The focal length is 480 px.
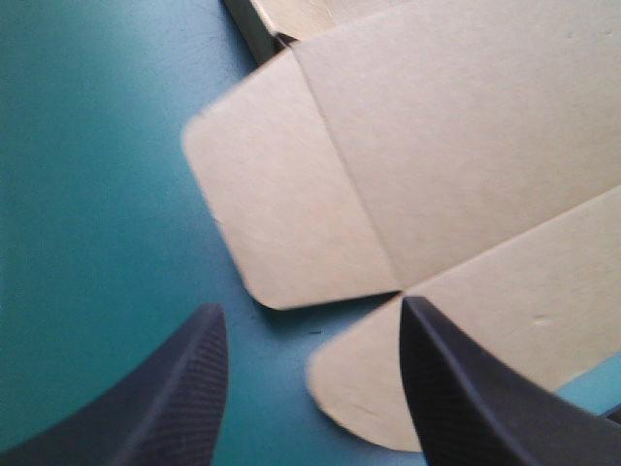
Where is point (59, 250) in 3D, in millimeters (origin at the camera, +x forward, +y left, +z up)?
(378, 193, -33)

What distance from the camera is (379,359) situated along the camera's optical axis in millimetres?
339

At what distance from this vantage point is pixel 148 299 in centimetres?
36.3

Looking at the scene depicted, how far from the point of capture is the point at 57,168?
0.407m

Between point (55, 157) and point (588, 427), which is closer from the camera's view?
point (588, 427)

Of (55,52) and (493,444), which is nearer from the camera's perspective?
(493,444)

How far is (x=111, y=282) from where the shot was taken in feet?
1.208

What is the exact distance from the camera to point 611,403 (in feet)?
1.094

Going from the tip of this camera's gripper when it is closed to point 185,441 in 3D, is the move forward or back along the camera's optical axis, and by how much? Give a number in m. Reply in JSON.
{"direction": "back", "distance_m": 0.034}

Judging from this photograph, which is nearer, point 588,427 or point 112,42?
point 588,427

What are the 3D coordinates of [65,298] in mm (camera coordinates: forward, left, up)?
(363, 181, -67)

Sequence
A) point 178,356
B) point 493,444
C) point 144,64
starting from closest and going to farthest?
point 493,444 → point 178,356 → point 144,64

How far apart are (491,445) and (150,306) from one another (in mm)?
330

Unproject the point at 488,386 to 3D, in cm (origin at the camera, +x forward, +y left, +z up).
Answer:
(7.7, -2.9, -2.8)

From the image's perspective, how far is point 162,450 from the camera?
0.073 m

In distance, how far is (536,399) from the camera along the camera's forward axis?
73 millimetres

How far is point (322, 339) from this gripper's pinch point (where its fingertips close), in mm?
240

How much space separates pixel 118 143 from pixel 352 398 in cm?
28.4

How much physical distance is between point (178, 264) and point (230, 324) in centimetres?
6.4

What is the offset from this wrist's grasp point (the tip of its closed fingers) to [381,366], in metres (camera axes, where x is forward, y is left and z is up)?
(0.217, -0.051, -0.079)

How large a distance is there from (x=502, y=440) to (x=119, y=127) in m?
0.422

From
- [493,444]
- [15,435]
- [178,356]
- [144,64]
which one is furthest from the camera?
[144,64]

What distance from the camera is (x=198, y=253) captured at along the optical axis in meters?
0.378

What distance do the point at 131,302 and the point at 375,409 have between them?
0.193 meters

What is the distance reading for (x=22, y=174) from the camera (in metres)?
0.405

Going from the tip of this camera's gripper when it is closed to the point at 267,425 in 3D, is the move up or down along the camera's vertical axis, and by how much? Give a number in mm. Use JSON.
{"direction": "down", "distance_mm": 116}

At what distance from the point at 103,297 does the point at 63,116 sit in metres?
0.174
